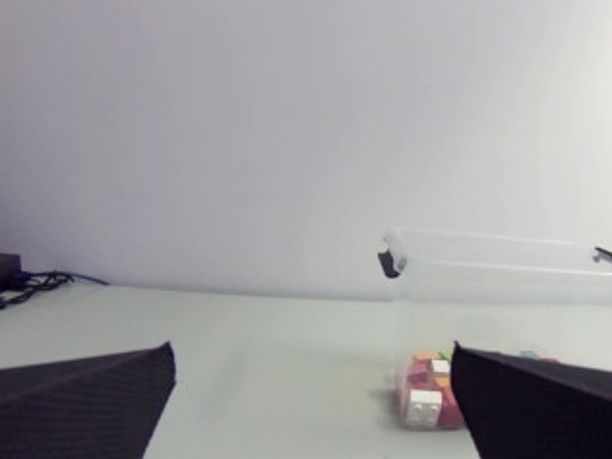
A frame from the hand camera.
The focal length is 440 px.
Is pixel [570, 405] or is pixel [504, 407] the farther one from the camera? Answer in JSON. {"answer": "pixel [504, 407]"}
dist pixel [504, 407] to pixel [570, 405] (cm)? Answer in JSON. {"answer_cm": 2.2}
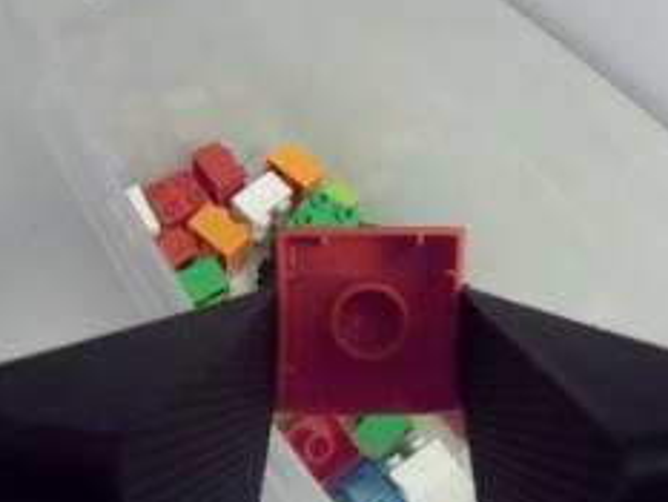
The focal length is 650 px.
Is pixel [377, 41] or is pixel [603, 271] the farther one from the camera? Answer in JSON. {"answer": "pixel [377, 41]"}
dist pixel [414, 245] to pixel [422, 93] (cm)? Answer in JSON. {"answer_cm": 21.9}
